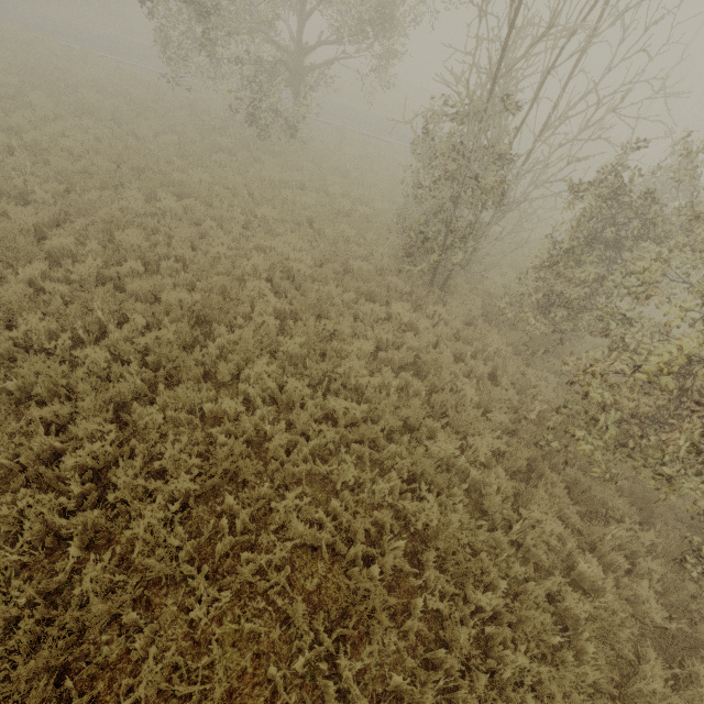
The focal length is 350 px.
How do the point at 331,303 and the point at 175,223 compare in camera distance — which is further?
the point at 175,223

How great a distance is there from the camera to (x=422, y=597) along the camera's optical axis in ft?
13.8

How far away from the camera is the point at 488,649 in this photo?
163 inches

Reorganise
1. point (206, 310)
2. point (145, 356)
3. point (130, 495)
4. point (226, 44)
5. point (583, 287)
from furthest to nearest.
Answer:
point (226, 44), point (583, 287), point (206, 310), point (145, 356), point (130, 495)

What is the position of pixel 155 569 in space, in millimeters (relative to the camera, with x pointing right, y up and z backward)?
(-2124, -2351, -3809)

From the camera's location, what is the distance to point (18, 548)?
12.7 feet

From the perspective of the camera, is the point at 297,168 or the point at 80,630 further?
the point at 297,168

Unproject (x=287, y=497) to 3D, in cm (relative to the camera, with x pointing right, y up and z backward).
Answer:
(-81, -184, -444)

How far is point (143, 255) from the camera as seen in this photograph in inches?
300

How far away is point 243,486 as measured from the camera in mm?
4895

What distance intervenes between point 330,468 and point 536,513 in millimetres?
3033

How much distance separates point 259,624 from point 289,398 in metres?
3.08

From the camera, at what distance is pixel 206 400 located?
5.54 meters

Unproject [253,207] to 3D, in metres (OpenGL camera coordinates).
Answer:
(-2.84, 4.17, -10.14)

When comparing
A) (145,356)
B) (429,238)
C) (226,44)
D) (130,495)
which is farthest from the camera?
(226,44)

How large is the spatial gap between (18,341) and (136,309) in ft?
5.53

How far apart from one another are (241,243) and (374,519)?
724cm

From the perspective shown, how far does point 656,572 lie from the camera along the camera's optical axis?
5.01 m

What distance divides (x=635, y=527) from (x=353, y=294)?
6.57 metres

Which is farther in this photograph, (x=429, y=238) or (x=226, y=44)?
(x=226, y=44)

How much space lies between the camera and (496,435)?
20.4 feet

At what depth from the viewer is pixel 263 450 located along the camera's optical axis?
17.5 ft

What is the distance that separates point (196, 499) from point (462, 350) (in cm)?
591
